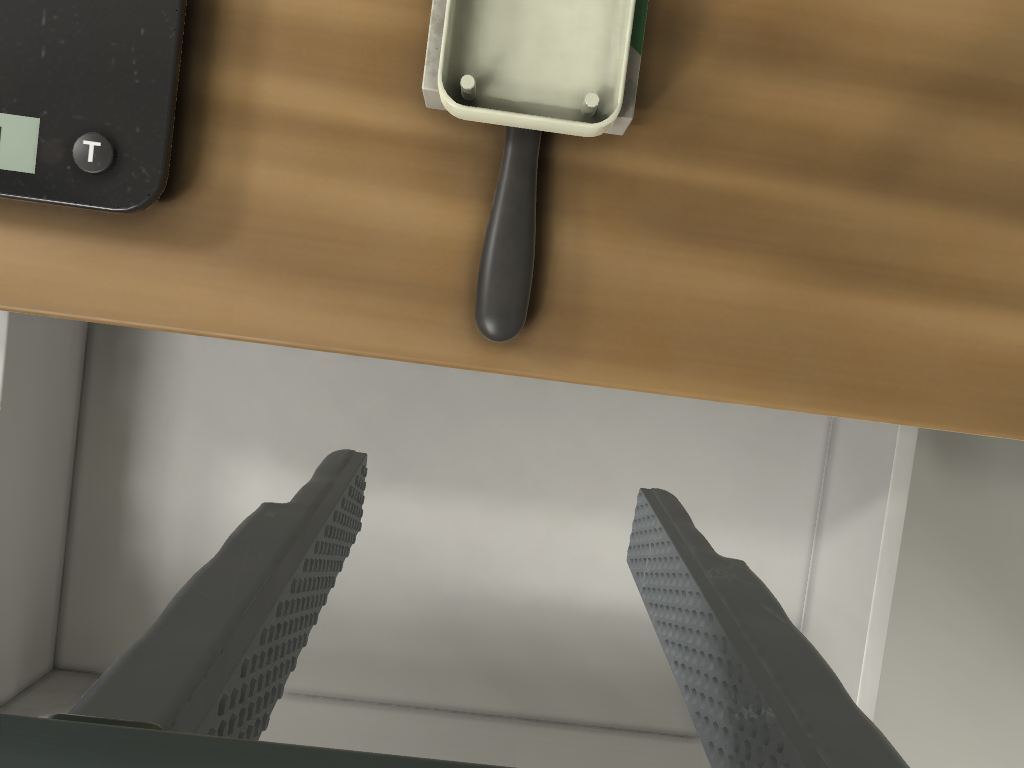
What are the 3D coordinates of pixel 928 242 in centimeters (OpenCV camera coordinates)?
(20.2, -6.9, 33.5)

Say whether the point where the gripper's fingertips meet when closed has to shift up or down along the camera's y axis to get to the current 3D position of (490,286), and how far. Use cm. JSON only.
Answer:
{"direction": "up", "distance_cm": 8.1}

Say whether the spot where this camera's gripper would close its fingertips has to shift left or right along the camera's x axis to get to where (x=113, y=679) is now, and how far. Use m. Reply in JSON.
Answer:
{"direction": "left", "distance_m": 0.049}

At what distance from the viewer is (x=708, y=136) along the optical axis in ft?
1.081

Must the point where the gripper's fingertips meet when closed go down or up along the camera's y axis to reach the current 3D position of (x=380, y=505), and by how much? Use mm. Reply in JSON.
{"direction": "down", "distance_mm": 46}

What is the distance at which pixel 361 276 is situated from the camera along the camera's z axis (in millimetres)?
327

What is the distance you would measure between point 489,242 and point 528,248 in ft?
0.059

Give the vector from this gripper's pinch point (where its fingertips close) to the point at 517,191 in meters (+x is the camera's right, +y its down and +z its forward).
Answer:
(0.006, -0.124, 0.107)

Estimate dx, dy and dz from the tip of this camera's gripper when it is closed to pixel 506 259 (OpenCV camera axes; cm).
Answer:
(0.1, -9.3, 10.6)

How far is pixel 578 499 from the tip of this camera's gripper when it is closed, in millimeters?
280

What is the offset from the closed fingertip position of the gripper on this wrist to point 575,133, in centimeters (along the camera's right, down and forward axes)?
(3.0, -14.0, 7.9)

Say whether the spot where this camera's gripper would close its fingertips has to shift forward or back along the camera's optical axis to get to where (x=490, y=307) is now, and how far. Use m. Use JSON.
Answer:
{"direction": "forward", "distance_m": 0.107}

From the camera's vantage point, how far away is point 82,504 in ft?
1.528

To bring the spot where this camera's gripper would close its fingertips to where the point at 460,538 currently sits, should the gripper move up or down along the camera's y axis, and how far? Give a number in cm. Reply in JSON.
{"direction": "down", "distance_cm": 7.0}

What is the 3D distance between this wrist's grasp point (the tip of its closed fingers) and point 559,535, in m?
0.283

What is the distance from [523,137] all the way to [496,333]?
3.52 inches

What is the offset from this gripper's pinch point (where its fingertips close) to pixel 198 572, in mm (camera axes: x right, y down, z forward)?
(-52, -3, -83)

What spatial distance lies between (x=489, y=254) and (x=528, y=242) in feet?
0.061

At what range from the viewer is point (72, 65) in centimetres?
30.1

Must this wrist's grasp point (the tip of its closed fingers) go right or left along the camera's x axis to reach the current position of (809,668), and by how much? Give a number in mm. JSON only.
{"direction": "right", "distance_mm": 55}
